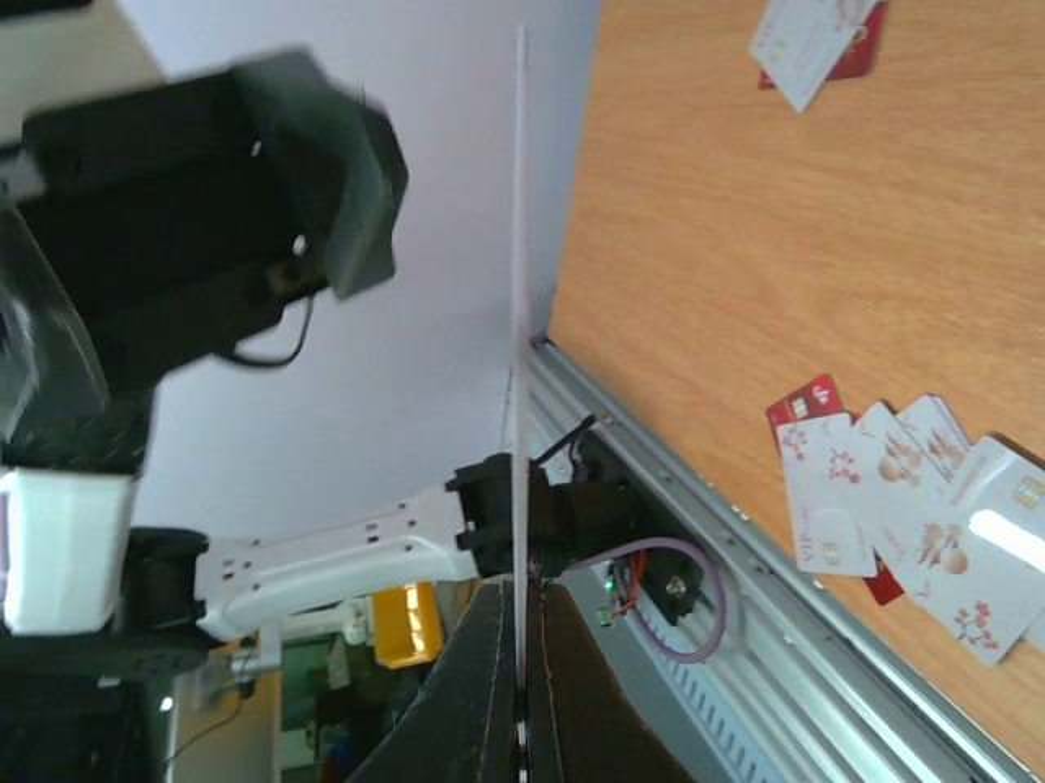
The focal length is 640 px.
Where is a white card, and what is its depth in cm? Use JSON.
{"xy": [833, 545], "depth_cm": 34.7}
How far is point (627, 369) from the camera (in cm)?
55.5
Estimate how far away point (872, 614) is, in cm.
32.8
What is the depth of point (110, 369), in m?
0.16
